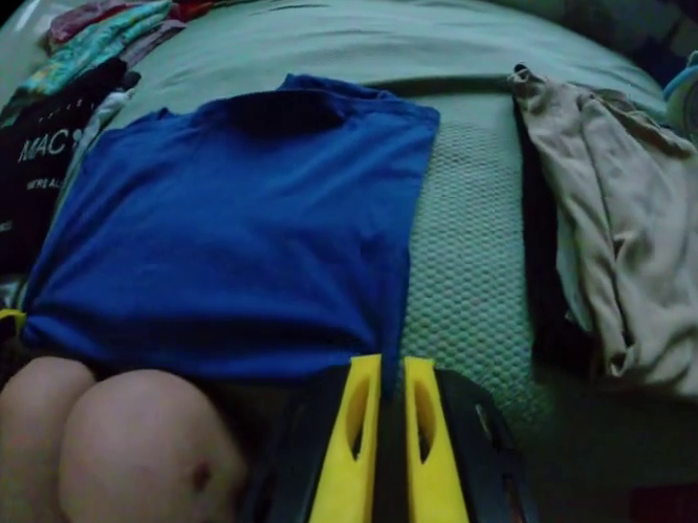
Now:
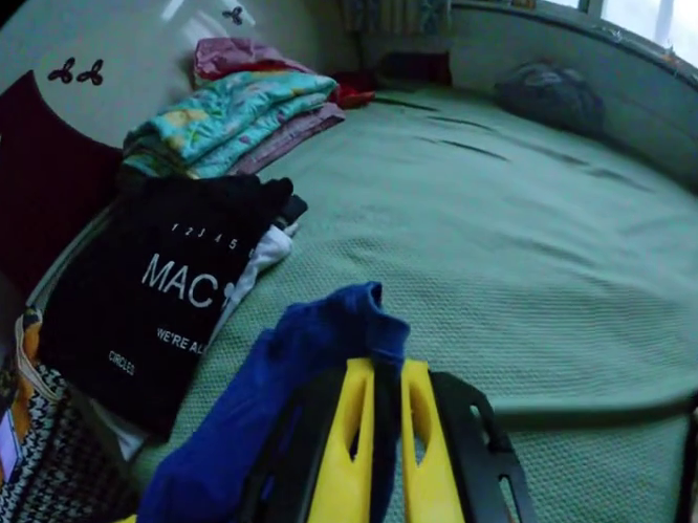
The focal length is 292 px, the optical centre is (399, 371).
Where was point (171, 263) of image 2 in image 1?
[37, 139]
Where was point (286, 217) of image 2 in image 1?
[124, 86]
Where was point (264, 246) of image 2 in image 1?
[105, 103]
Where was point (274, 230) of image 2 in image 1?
[113, 94]
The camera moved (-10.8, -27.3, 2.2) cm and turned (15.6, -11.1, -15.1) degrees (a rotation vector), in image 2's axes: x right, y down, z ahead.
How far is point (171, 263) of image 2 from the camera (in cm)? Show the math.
Match in image 1: (37, 139)
Lens distortion: too large to triangulate
Depth ≈ 28.6 cm
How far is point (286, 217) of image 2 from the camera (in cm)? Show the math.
Match in image 1: (124, 86)
Lens distortion: too large to triangulate
Depth ≈ 39.2 cm
